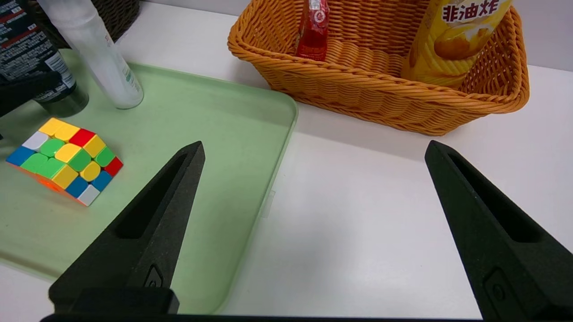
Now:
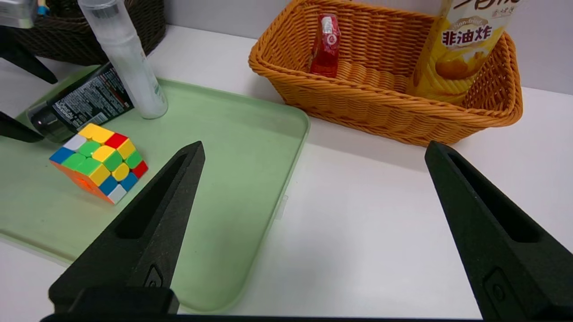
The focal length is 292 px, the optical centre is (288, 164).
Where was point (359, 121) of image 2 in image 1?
[351, 107]
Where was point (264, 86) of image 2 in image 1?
[248, 70]
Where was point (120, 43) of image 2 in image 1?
[78, 25]
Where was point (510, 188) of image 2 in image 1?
[510, 175]
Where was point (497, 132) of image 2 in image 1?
[500, 117]
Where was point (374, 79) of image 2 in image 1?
[367, 60]
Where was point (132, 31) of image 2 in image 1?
[91, 10]
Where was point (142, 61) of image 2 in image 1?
[107, 46]
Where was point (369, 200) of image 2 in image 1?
[362, 193]
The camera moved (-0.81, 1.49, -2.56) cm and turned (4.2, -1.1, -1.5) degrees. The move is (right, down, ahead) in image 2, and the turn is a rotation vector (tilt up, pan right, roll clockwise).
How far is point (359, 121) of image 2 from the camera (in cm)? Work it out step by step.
Match in image 1: (351, 107)
Lens distortion: small
Without the rotation = (351, 107) rotated by (-4.2, 1.1, 1.5) degrees = (357, 130)
Parallax in y = 130 - 121 = 9 px, too small to triangulate
Depth by eye: about 37.1 cm
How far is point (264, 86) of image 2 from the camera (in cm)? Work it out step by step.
Match in image 1: (248, 70)
Lens distortion: small
Without the rotation = (248, 70) rotated by (-4.2, 1.1, 1.5) degrees = (257, 92)
Parallax in x = 257 - 264 = -7 px, too small to triangulate
Depth by eye: about 44.8 cm
